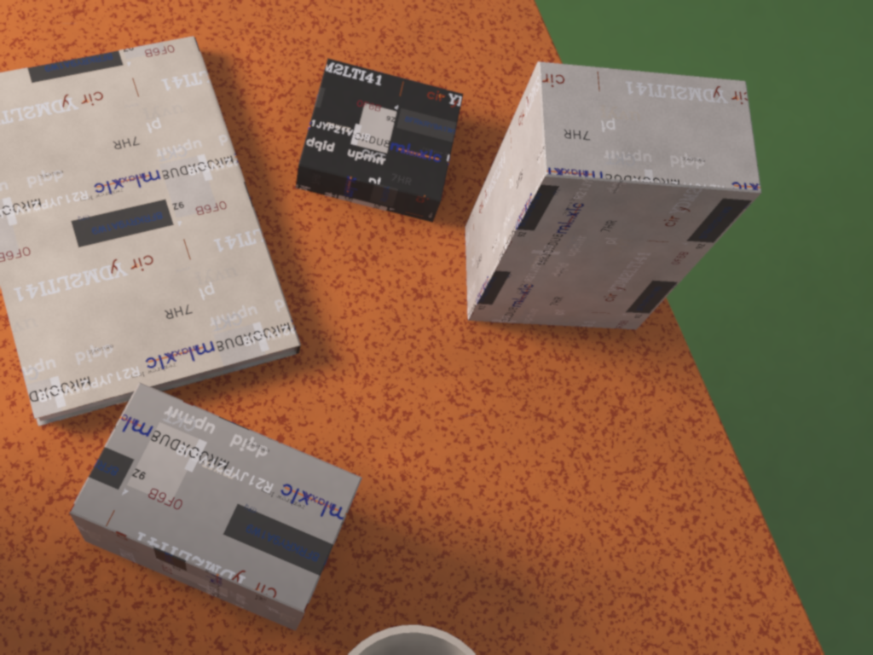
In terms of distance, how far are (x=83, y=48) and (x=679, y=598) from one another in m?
0.475

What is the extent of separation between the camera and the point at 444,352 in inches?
25.34

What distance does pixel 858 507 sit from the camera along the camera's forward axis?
60.47 inches

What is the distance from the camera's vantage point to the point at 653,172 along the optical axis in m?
0.508

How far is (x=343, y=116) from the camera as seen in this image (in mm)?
658

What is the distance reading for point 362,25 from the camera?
719mm

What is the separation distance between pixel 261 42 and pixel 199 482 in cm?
30.7

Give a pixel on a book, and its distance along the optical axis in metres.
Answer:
(129, 232), 0.622 metres

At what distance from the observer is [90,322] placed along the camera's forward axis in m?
0.599

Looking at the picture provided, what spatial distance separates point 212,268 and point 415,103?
158 millimetres

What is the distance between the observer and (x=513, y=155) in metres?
0.560

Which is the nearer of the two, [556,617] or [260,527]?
[260,527]

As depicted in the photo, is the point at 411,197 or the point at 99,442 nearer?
the point at 99,442

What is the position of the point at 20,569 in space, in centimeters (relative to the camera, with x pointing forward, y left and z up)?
(56.0, 20.8, -12.1)

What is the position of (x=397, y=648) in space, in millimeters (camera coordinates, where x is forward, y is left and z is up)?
(499, 17, -143)

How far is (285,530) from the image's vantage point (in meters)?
0.522

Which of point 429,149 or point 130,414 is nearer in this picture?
point 130,414

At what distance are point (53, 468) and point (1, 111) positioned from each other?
21.0cm
